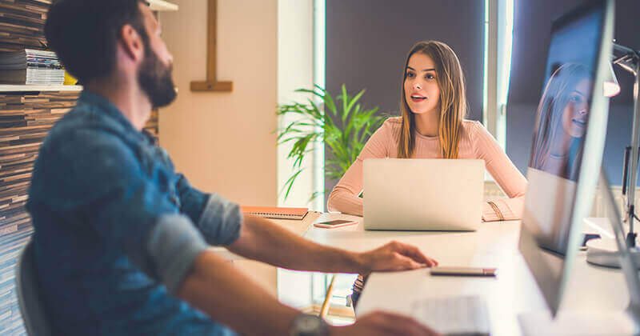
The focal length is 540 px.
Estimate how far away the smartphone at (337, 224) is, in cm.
188.0
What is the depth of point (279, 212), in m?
2.06
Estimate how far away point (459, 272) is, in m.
1.28
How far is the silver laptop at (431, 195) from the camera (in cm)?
167.7
